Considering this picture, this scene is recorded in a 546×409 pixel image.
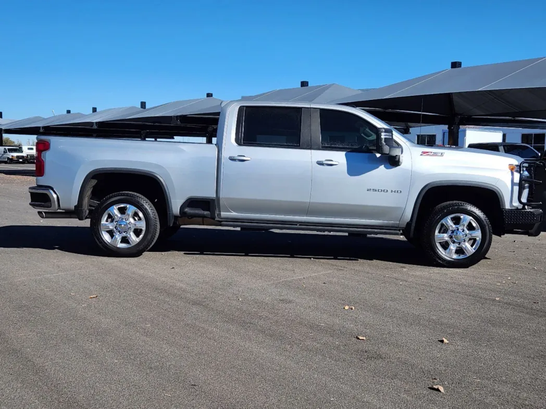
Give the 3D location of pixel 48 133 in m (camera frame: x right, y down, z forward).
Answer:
(-3.41, -1.07, 9.05)

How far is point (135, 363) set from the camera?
12.9 feet

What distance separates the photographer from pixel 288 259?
7730mm

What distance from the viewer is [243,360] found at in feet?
13.2

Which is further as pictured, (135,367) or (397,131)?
(397,131)

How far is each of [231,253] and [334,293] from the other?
242cm

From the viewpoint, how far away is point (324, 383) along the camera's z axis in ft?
12.1

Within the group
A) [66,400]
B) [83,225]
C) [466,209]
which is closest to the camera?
[66,400]

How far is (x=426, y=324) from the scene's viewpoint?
4.95 meters

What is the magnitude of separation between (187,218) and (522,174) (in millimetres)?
4213

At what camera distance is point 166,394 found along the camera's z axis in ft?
11.4

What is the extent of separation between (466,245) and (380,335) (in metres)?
3.12

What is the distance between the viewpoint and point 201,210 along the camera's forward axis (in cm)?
750

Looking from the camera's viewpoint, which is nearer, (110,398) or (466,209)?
(110,398)

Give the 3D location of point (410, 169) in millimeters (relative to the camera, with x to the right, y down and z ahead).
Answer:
(1688, -432, 7328)

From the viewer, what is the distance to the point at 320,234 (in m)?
10.3

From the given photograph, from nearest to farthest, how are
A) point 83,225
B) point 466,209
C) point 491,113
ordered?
point 466,209
point 83,225
point 491,113

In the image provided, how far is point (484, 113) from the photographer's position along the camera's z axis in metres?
19.0

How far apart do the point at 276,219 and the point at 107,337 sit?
3387 mm

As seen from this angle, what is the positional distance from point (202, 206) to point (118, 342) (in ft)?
10.9

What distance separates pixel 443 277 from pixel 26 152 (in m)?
56.1

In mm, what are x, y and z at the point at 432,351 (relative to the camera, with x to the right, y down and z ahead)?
(1154, 1064, 4309)

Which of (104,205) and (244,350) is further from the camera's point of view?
(104,205)
